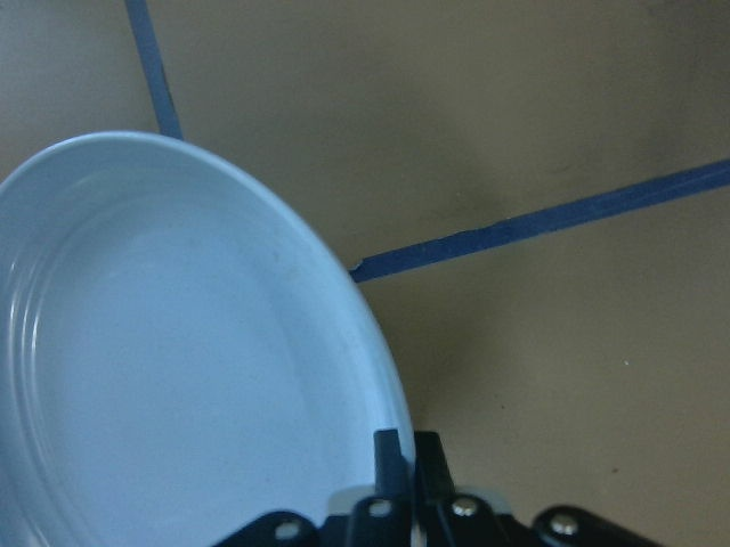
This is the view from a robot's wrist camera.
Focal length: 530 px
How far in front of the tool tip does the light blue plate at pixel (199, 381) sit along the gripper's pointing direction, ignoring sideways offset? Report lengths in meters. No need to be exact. 0.06 meters along the approach axis.
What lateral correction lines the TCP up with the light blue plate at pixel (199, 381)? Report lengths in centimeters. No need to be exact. 8 centimeters to the left.
